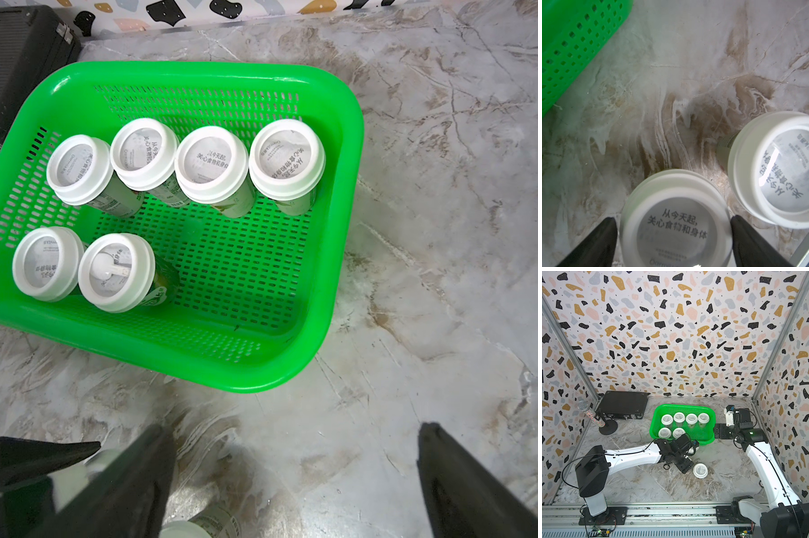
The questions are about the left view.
forward gap from fingertips along the tool axis to the basket seen at x=197, y=367 = 10.8 cm
the basket seen at x=197, y=367 lateral side vs the fingertips = left
